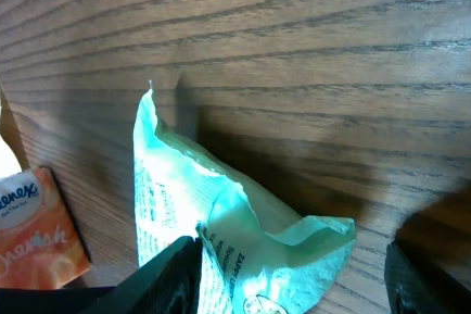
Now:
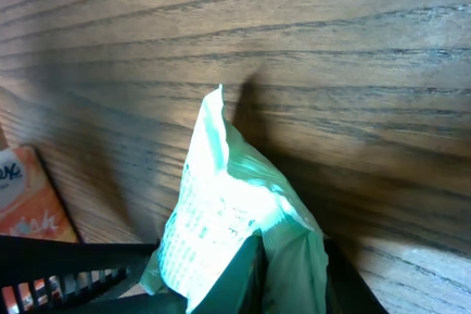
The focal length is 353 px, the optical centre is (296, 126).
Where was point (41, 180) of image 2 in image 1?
[55, 199]
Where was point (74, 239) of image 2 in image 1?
[81, 253]
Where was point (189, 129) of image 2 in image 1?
hidden
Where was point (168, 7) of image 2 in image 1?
[155, 64]
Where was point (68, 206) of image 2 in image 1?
[78, 222]
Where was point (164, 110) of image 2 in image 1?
hidden
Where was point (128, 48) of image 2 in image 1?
[125, 93]
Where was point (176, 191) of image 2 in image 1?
hidden
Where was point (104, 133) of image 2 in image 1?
[107, 161]
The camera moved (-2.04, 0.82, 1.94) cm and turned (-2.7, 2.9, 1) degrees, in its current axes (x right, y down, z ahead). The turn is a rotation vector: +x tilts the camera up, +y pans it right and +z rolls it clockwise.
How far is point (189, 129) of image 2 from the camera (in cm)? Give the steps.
In image 1: hidden, so can't triangulate
Estimated depth ~ 12.1 cm
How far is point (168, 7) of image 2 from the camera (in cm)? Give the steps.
In image 1: (155, 64)
Lens distortion: small
Without the rotation = (155, 64) rotated by (2.7, -2.9, -1) degrees = (131, 48)
Parallax in y = 48 - 7 = 41 px
Pixels from centre = 48 - 126 = -78 px
Depth = (focal length * move down - pixels from centre * move ahead) / parallax = (353 * 0.82 - (-78) * 1.94) / 41 = (289.46 - (-151.32)) / 41 = 440.78 / 41 = 10.8 cm
